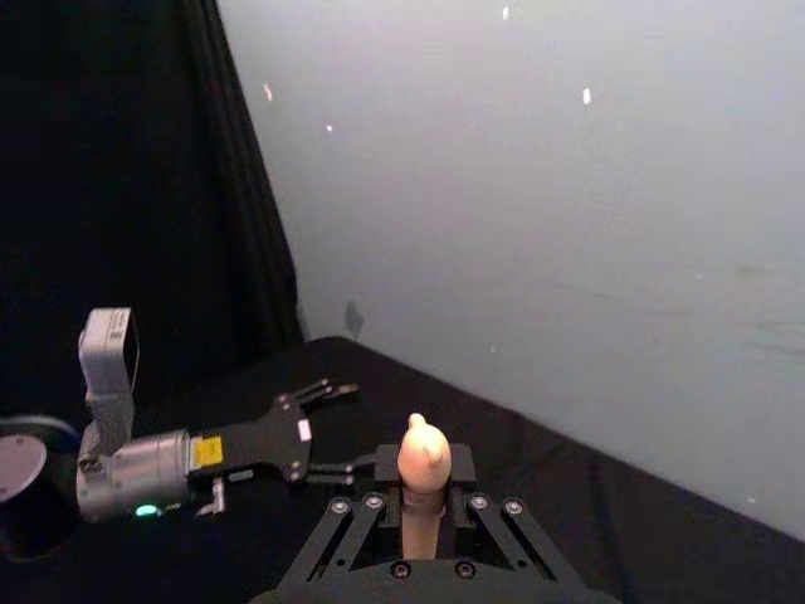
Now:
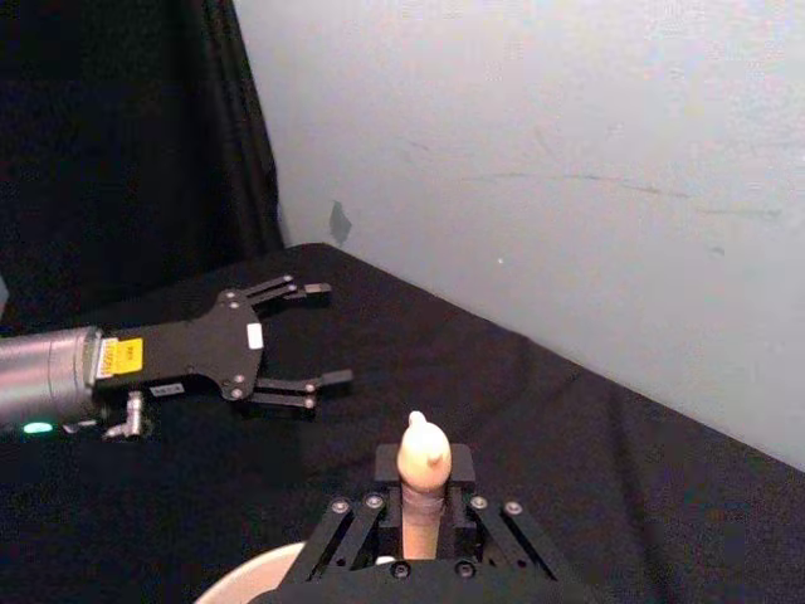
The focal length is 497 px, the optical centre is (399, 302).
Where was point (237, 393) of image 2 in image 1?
[295, 475]
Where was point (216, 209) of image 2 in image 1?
[243, 310]
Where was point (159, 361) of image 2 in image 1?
[234, 454]
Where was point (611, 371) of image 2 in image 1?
[591, 439]
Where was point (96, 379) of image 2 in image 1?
[189, 470]
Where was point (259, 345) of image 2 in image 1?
[308, 437]
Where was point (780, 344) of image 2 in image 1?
[709, 411]
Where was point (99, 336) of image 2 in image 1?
[189, 436]
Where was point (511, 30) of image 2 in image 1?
[483, 178]
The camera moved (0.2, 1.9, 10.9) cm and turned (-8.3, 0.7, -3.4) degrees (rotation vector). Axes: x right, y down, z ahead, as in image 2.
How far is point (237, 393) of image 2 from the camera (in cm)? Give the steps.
Match in image 1: (295, 475)
Lens distortion: small
With the camera's turn undone = (295, 475) rotated by (8.3, -0.7, 3.4) degrees = (285, 392)
Shift in x = 285 - 237 = 48 px
Pixels from centre = 285 - 399 = -114 px
Depth = (focal length * move right - pixels from centre * move ahead) / shift = (497 * 0.2 - (-114) * 10.9) / 48 = (99.4 - (-1242.6)) / 48 = 1342 / 48 = 28.0 cm
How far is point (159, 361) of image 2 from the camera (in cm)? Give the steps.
Match in image 1: (234, 454)
Lens distortion: small
With the camera's turn undone = (234, 454) rotated by (8.3, -0.7, 3.4) degrees = (226, 369)
Shift in x = 226 - 159 = 67 px
Pixels from centre = 226 - 399 = -173 px
Depth = (focal length * move right - pixels from centre * move ahead) / shift = (497 * 0.2 - (-173) * 10.9) / 67 = (99.4 - (-1885.7)) / 67 = 1985.1 / 67 = 29.6 cm
